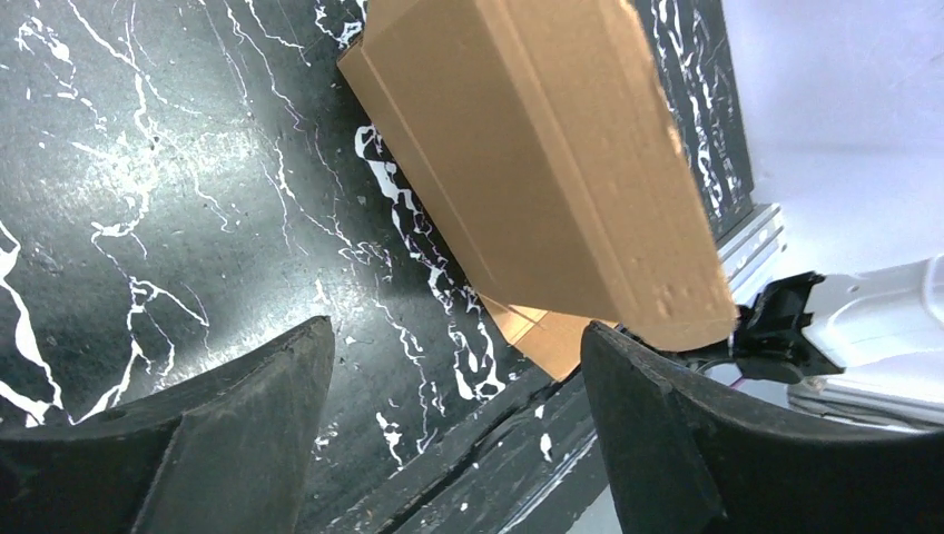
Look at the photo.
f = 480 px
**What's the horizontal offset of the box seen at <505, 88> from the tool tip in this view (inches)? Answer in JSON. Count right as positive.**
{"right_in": 0.8}

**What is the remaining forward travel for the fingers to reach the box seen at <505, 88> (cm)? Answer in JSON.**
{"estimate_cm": 10.5}

